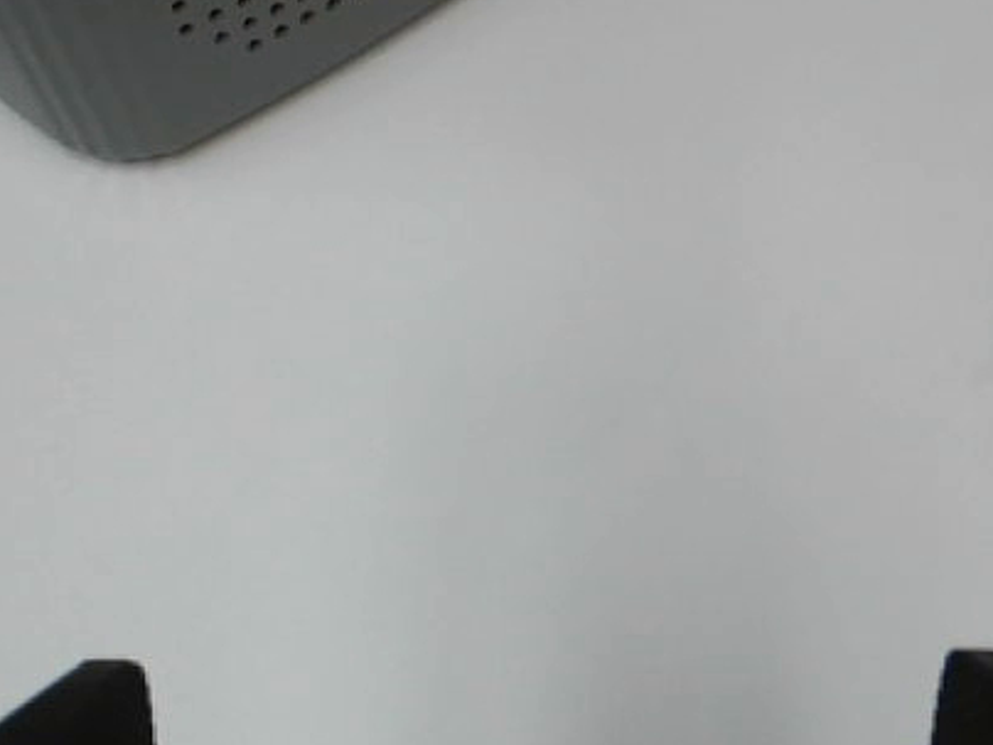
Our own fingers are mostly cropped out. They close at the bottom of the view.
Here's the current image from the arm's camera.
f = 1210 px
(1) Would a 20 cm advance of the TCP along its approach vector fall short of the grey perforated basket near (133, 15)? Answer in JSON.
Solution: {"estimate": true}
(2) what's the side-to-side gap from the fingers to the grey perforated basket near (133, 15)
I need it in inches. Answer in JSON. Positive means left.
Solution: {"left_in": 4.6}
